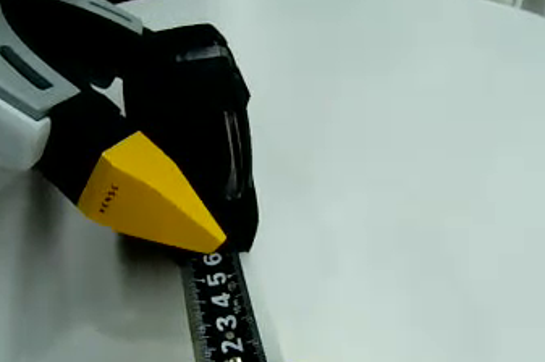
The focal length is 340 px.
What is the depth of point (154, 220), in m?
0.111
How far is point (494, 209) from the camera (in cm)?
17.2
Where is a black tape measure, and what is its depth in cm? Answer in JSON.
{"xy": [225, 332], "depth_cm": 11.9}
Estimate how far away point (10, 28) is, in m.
0.102
